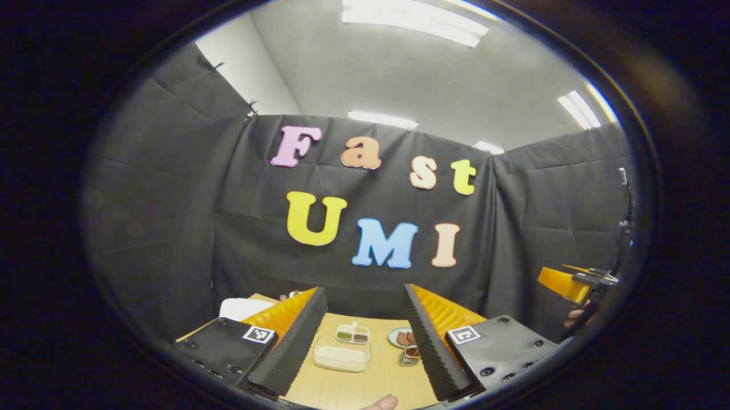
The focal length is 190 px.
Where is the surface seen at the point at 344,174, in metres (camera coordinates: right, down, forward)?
(-0.130, -0.235, 1.102)

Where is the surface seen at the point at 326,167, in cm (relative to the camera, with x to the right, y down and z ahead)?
(-24.8, -29.0, 110.7)

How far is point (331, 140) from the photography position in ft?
3.763

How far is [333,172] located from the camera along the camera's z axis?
3.618ft

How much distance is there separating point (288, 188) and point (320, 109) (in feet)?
9.234

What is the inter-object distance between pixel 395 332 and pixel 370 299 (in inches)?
12.46

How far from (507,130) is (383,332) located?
11.699 ft

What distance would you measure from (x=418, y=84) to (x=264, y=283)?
10.372 feet

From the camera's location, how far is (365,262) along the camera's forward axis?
1.033 meters

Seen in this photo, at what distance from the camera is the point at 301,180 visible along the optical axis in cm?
108.2

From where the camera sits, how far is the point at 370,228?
1.048 metres

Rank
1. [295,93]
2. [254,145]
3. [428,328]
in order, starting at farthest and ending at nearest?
[295,93], [254,145], [428,328]

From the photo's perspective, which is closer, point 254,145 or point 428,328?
point 428,328

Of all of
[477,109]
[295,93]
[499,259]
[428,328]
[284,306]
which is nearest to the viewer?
[428,328]

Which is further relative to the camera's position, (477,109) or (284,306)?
(477,109)

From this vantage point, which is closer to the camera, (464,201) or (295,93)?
(464,201)

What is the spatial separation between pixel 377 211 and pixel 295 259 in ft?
1.958

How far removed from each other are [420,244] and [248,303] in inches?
37.26

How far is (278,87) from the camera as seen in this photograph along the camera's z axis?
6.465 ft

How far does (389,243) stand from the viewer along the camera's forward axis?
40.15 inches

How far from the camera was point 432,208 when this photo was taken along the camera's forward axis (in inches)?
38.92

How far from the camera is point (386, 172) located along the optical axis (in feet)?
3.590

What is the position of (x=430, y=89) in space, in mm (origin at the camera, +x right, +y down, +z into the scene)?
(960, -2011, 2037)
